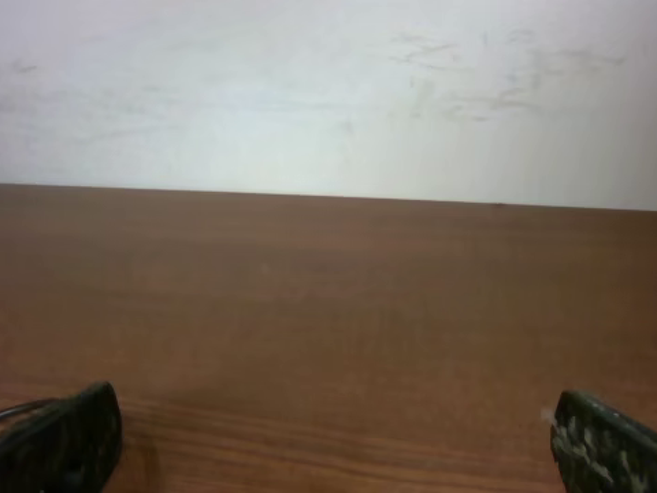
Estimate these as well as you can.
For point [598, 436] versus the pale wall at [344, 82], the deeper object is the pale wall at [344, 82].
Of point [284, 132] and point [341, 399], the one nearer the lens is point [341, 399].
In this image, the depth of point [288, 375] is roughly 338 millimetres.
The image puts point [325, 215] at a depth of 585 millimetres.
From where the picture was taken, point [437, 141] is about 577 millimetres away.
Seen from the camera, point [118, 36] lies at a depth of 578 millimetres.
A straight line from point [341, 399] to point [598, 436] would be 254 millimetres long.
